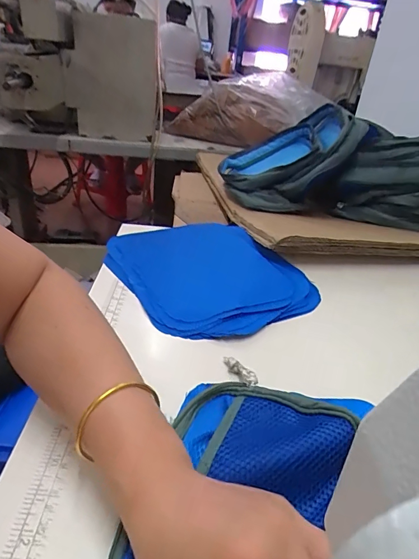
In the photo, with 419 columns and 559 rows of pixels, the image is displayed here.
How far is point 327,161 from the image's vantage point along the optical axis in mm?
721

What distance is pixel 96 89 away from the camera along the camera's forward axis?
1.039 meters

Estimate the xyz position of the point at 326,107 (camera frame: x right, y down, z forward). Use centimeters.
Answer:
(24.8, -36.5, 82.2)

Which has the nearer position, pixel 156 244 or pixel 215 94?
pixel 156 244

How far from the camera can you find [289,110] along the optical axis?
3.843 ft

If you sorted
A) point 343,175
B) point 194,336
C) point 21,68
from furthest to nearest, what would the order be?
point 21,68
point 343,175
point 194,336

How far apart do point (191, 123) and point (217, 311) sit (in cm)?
93.5

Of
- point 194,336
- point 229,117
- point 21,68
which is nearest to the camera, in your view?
point 194,336

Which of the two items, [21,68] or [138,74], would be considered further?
[138,74]

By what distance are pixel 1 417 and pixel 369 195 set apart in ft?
2.405

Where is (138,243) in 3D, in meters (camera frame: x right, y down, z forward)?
(-0.104, -0.053, 0.563)

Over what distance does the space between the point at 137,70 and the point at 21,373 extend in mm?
971

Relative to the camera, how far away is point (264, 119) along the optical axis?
1.218m

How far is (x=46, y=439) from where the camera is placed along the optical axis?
0.303m

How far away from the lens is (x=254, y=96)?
1.159m

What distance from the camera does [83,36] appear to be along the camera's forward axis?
0.972 metres

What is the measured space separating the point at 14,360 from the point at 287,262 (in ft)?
1.284

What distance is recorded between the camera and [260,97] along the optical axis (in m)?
1.169

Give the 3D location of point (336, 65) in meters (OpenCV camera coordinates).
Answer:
(0.554, -0.932, 1.686)

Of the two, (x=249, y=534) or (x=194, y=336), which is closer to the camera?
(x=249, y=534)

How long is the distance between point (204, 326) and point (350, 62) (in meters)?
1.599

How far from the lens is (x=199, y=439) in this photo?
284 millimetres
